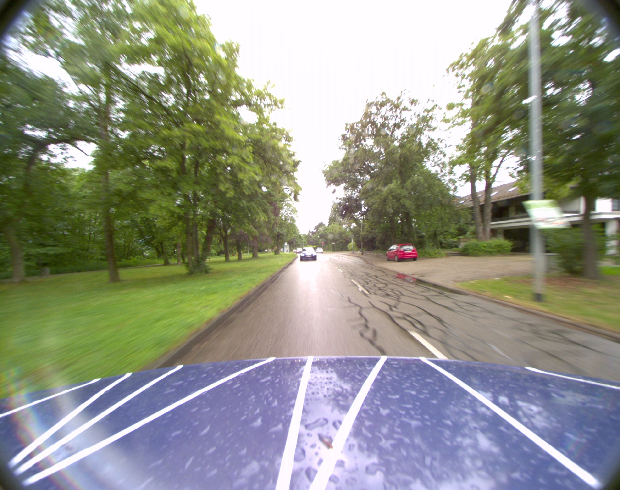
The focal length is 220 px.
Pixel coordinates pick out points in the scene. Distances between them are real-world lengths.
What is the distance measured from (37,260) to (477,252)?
37.3m

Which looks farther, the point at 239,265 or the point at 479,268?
the point at 239,265

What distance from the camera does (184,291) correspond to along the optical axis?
8.33 metres

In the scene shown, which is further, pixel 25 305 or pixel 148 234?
pixel 148 234

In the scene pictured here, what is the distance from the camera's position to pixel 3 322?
553cm

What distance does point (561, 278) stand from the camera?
823 cm

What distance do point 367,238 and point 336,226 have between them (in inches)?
1811

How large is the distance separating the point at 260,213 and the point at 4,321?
358 inches

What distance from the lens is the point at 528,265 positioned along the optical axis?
1197cm

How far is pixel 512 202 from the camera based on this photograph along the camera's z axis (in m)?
24.6

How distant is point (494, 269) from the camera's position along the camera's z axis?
11.7m

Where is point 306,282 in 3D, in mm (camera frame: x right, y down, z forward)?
(-213, 1592, 9963)

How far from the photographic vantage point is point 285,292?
803cm

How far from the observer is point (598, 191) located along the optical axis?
645 centimetres

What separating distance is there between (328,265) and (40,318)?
14.7m

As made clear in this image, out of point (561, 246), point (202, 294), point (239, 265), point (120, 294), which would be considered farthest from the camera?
point (239, 265)

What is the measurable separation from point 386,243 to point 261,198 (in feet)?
67.5

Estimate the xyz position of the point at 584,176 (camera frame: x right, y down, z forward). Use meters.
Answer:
(8.06, -2.08, 6.41)

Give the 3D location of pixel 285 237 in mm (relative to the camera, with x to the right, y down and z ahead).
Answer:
(-5251, -1969, 44357)

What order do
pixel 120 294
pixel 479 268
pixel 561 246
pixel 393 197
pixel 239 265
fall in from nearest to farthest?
pixel 561 246 → pixel 120 294 → pixel 479 268 → pixel 393 197 → pixel 239 265

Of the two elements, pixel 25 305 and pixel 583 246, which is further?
pixel 25 305

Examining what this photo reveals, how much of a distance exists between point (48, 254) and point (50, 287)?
14.1 metres

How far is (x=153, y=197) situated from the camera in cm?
842
